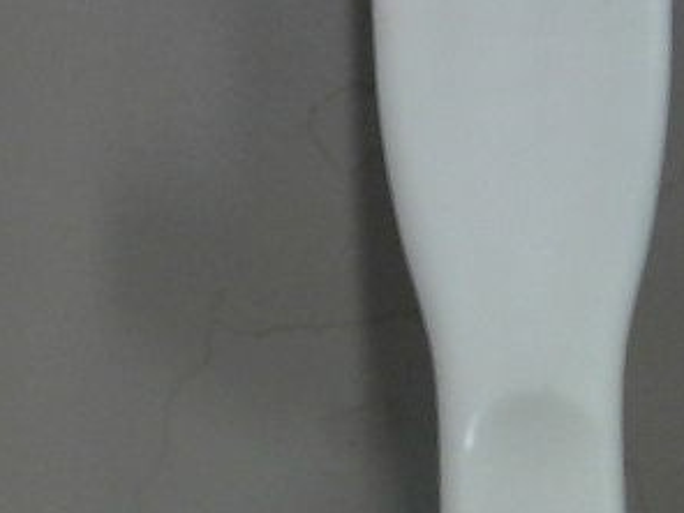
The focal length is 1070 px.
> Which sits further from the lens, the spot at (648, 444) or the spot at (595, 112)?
the spot at (648, 444)
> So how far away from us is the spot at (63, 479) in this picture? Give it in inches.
9 inches
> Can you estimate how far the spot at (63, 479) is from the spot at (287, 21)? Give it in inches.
4 inches
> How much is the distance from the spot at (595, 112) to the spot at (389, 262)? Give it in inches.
4 inches
